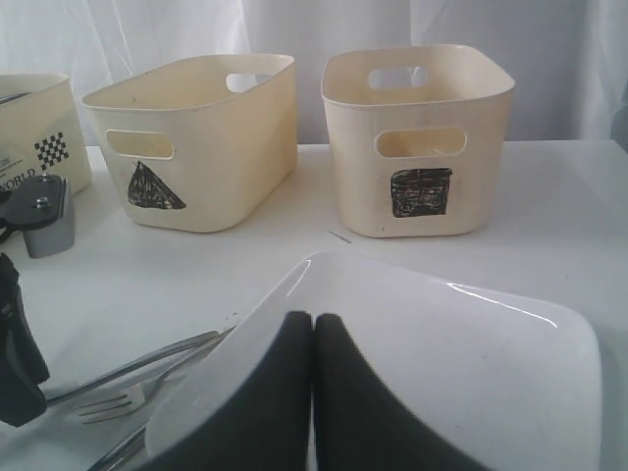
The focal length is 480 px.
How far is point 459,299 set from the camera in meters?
0.39

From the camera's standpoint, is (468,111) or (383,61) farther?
(383,61)

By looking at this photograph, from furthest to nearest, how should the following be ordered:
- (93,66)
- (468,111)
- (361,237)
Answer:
(93,66), (361,237), (468,111)

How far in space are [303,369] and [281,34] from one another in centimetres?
70.8

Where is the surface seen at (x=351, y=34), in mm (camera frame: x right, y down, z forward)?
(57, -266, 713)

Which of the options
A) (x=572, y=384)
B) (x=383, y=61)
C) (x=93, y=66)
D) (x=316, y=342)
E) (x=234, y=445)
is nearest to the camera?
(x=234, y=445)

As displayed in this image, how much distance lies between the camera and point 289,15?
28.11 inches

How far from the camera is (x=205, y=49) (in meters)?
0.77

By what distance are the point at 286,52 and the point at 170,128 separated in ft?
1.12

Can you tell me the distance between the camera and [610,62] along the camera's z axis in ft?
2.16

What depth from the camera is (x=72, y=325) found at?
42.5 cm

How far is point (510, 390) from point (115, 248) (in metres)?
0.42

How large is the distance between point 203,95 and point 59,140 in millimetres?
198

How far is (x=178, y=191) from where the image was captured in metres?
0.52

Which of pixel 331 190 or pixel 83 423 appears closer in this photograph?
pixel 83 423

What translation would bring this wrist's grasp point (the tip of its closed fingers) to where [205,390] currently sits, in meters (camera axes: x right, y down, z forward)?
(-0.073, 0.088, 0.214)

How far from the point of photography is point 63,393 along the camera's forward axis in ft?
1.17

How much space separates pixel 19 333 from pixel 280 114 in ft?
1.23

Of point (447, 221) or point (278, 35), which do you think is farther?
point (278, 35)

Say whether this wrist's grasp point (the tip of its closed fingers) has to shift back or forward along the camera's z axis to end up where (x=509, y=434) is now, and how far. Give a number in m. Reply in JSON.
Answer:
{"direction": "forward", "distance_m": 0.176}

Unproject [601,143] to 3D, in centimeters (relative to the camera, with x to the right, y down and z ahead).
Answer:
(39.0, -9.8, 65.9)

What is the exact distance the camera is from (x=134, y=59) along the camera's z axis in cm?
80.6

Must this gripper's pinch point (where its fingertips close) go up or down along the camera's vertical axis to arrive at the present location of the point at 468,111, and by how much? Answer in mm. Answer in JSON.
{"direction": "up", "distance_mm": 122}

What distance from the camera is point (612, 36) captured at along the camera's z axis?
64.2 cm

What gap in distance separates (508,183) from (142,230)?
441mm

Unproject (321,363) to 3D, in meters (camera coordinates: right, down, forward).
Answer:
(0.002, 0.028, 0.093)

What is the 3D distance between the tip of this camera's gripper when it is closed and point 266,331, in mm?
268
